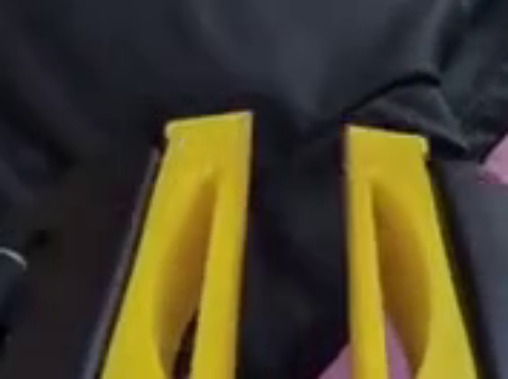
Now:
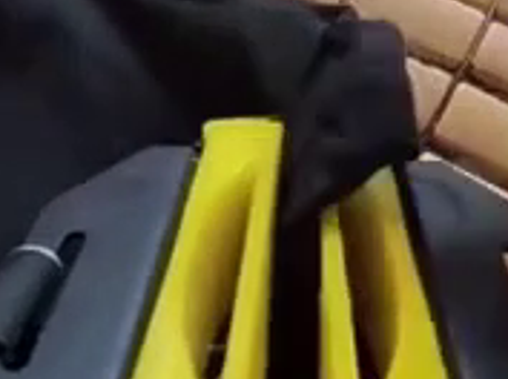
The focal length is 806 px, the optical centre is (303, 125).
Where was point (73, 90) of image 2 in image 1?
out of view
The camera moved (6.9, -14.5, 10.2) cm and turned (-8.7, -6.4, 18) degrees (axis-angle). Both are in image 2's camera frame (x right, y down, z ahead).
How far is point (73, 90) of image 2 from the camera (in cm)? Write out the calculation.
Match in image 1: out of view, so can't triangulate
Depth by eye ~ 21.6 cm
